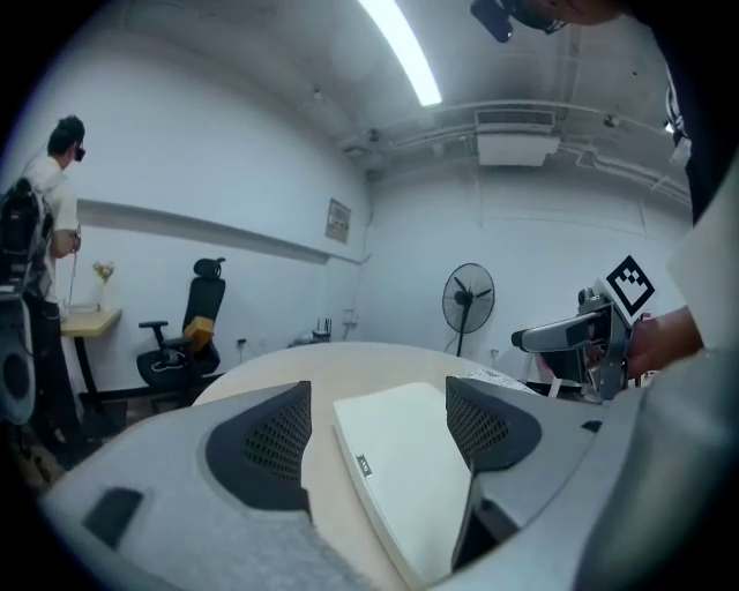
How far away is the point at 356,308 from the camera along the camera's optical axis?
2.86 meters

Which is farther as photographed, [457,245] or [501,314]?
[457,245]

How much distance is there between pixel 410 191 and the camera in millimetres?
2475

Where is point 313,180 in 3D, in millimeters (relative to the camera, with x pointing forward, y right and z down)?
(1842, -734, -1396)

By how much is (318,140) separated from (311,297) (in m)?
2.06

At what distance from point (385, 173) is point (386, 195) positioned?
0.41 metres

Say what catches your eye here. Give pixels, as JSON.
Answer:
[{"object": "box", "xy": [404, 462]}]

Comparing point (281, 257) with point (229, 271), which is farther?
point (281, 257)

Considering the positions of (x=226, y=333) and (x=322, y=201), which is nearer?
(x=226, y=333)

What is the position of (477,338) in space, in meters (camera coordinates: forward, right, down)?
(1.999, 1.318, 0.559)

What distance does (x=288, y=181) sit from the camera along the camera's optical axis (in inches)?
62.17

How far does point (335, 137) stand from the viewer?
1.88 m

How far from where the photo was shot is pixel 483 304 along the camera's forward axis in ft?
6.01

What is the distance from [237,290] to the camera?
140.5 centimetres

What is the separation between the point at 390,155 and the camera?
2228 millimetres

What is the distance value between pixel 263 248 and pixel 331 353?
4.802ft

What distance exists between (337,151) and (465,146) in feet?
6.03

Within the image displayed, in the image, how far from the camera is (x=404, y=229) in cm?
251.6
